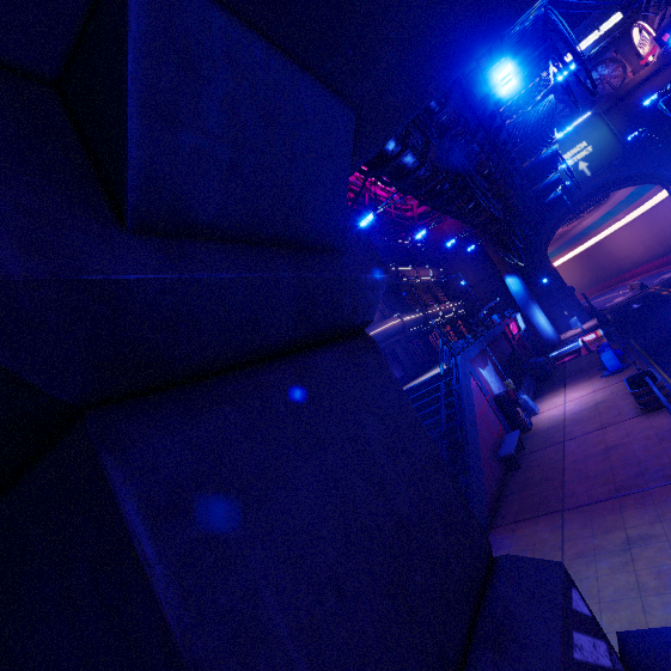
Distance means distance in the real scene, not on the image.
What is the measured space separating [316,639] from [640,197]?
2422 inches

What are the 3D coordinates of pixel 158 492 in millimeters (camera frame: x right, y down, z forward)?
(-599, 529, 1326)

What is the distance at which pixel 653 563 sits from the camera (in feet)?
23.8

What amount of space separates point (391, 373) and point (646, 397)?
14.5m

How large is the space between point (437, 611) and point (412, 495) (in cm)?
58

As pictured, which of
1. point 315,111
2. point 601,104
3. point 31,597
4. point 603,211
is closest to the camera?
point 31,597

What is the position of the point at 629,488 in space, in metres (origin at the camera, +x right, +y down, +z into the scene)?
(7.57, 3.92, 9.79)

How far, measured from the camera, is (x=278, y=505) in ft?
5.39

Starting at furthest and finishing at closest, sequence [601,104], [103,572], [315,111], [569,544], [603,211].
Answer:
[603,211] → [601,104] → [569,544] → [315,111] → [103,572]

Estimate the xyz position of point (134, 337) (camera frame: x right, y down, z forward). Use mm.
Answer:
(-725, 6, 1400)

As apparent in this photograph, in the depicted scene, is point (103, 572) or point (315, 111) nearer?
point (103, 572)

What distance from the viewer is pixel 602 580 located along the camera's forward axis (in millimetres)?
7559

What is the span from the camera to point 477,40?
2532mm

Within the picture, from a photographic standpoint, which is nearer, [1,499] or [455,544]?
[1,499]

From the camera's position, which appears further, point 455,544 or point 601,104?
point 601,104

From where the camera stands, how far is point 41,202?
1.26 meters

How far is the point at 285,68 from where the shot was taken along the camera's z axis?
1948mm

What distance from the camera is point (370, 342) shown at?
117 inches

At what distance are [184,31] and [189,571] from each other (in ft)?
6.43

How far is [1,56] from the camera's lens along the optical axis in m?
1.38

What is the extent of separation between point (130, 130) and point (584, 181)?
157ft

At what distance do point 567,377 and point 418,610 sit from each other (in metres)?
25.5

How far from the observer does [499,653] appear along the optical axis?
6.95 feet
